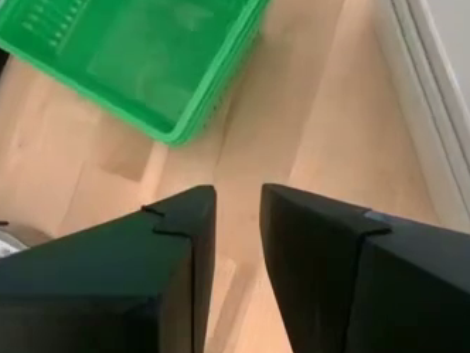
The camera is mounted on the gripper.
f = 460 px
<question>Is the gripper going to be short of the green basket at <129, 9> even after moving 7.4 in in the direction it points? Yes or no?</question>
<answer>yes</answer>
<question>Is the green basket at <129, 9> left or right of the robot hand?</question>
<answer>Left, as far as I can tell.</answer>
